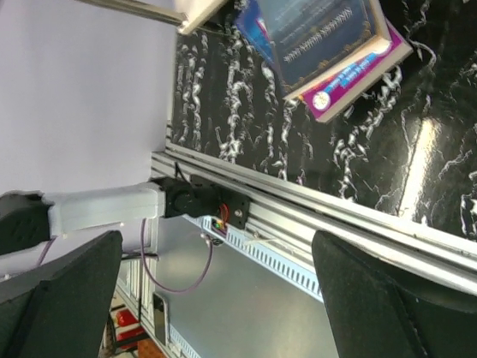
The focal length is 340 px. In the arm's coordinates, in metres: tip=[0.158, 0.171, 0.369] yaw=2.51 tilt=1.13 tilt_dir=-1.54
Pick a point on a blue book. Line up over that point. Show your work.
Blue book: pixel (324, 26)
Going straight down, the gripper lands at: (474, 192)
Gap right in the picture: about -0.130 m
Gap up in the picture: about 0.197 m
Picture right, in the arm's axes = (cos(yaw), sin(yaw)) = (cos(2.51), sin(2.51)) = (-0.807, 0.590)
Picture up, in the arm's axes = (-sin(yaw), cos(yaw)) = (-0.590, -0.807)
Move = gap right * picture right + gap up * picture up = -0.130 * (-0.807, 0.590) + 0.197 * (-0.590, -0.807) = (-0.011, -0.236) m
New position = tip + move = (0.158, 0.171) + (-0.011, -0.236) = (0.147, -0.065) m
Distance to move = sqrt((-0.011)^2 + (-0.236)^2) = 0.236 m
Lined up before moving (within 0.02 m)? 0.236 >= 0.02, so no
